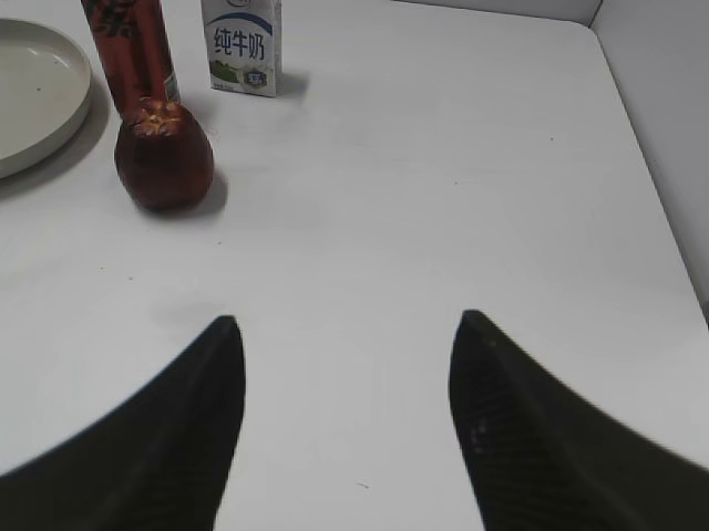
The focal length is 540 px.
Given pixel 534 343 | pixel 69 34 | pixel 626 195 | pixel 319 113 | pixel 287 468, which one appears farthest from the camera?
pixel 69 34

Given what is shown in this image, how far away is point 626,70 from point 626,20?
0.052 meters

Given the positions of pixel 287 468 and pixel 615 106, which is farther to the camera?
pixel 615 106

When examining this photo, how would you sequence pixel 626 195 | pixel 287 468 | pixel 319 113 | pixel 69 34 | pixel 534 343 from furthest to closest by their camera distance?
pixel 69 34 → pixel 319 113 → pixel 626 195 → pixel 534 343 → pixel 287 468

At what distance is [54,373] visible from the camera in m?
0.353

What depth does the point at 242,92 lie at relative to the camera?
0.527 meters

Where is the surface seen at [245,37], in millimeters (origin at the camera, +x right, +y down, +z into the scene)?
(-98, -183, 480)

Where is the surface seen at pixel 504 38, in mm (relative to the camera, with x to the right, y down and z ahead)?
(162, -228, 601)

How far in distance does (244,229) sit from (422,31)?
0.330 metres

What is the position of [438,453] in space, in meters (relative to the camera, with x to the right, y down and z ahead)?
(0.048, 0.123, 0.323)

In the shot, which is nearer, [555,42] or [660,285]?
[660,285]

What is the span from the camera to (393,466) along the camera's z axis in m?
0.319

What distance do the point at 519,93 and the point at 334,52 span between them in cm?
19.5

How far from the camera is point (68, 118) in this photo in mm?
446

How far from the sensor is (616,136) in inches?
19.59

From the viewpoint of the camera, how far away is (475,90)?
539 mm

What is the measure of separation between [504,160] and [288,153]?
7.43 inches

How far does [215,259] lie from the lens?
40.5cm

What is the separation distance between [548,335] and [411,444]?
0.120 m

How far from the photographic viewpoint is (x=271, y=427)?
33.2cm

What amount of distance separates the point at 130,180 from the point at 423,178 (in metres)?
0.230

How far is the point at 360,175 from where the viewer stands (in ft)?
1.514

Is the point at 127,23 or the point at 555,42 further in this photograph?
the point at 555,42
